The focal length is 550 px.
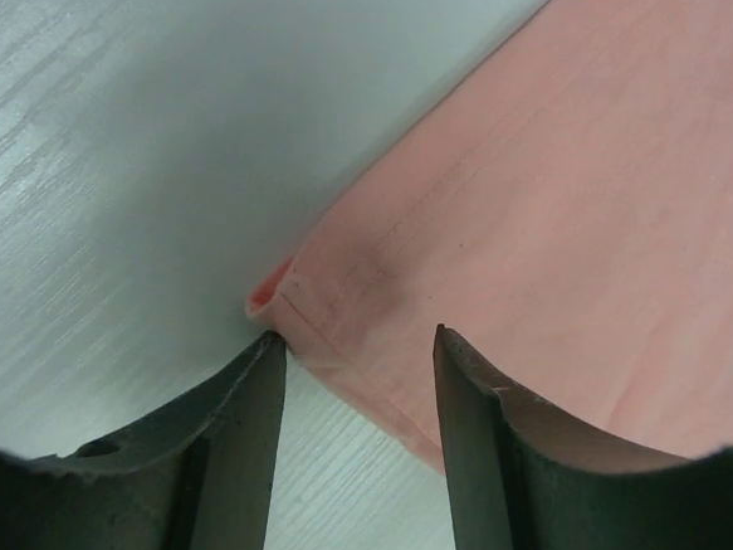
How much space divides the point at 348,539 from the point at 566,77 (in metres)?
0.16

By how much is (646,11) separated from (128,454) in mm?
186

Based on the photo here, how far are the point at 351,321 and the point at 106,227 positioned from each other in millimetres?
69

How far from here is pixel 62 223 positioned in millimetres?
123

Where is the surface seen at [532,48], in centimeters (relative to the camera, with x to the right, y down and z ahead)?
(4.8, -6.5, 15.7)

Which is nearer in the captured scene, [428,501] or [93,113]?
[93,113]

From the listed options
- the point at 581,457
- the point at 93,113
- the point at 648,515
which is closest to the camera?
the point at 648,515

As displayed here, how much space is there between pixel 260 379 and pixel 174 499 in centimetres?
5.2

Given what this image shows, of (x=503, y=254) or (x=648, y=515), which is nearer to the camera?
(x=648, y=515)

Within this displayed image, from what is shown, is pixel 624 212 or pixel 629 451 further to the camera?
pixel 624 212

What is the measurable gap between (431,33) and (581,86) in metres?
0.05

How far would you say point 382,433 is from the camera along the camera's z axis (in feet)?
0.57

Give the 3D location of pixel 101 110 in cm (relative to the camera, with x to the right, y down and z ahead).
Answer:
(-5.9, -3.7, 12.0)

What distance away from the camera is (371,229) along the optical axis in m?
0.15

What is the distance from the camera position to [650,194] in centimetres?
19.0

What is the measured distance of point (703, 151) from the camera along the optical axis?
194 mm

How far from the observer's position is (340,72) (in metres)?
0.14

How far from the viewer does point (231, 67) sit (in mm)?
128

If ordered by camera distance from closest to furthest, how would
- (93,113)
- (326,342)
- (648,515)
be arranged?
(648,515)
(93,113)
(326,342)

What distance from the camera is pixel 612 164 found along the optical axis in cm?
18.0

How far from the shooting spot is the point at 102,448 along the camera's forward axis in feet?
0.24

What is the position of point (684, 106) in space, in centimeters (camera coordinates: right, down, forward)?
(10.9, -5.8, 18.5)
